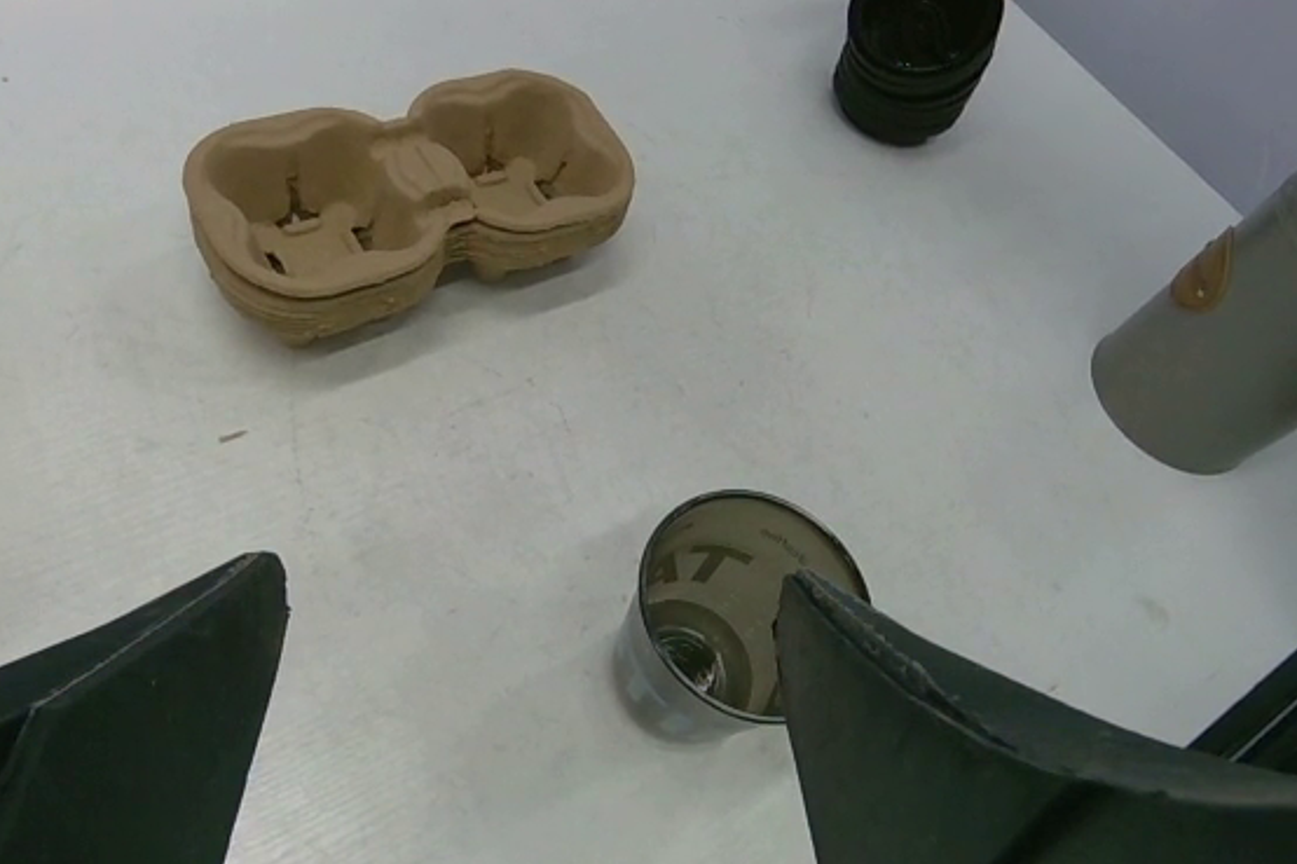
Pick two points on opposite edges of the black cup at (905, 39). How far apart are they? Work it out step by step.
Real span: about 8.9 cm
Edge pixels: (850, 9), (977, 78)
Apparent span = sqrt((977 - 850)^2 + (78 - 9)^2) = 145 px
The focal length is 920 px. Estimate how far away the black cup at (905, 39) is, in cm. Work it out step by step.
Depth = focal length * real span / apparent span = 920 * 8.9 / 145 = 56.5 cm
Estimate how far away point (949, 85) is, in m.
0.562
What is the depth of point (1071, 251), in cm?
60.8
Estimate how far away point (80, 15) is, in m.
0.526
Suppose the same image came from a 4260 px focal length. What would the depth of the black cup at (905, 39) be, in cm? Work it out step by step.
Depth = focal length * real span / apparent span = 4260 * 8.9 / 145 = 261.5 cm
